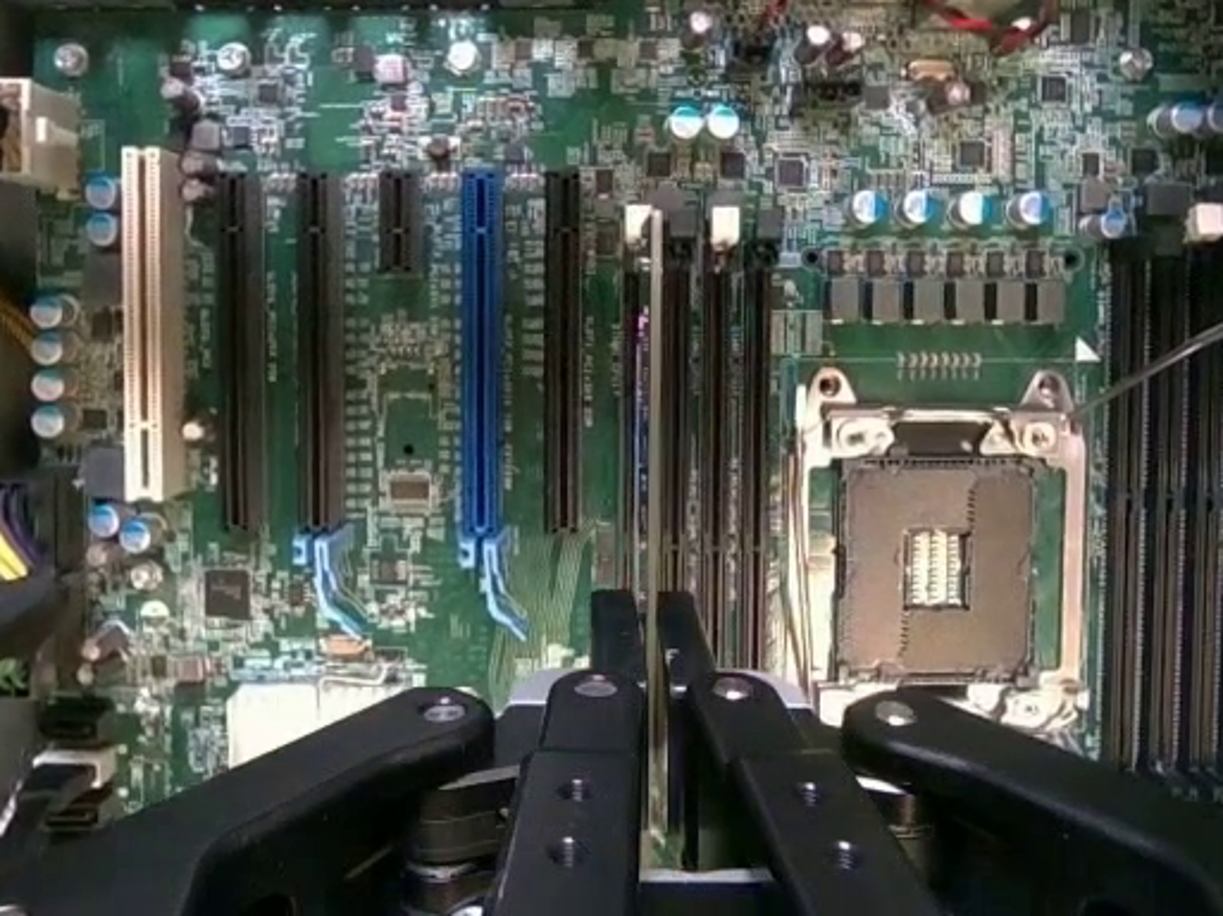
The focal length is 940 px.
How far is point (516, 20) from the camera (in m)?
0.238
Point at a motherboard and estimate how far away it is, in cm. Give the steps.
Location: (454, 320)
Edge pixels: (33, 383), (1186, 333)
Size in pixels = sqrt((1186 - 33)^2 + (383 - 333)^2) = 1154 px
Real size: about 28.8 cm
Distance from the camera = focal length * real size / size in pixels = 940 * 28.8 / 1154 = 23.5 cm
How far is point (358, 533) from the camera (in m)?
0.242
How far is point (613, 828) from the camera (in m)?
0.080
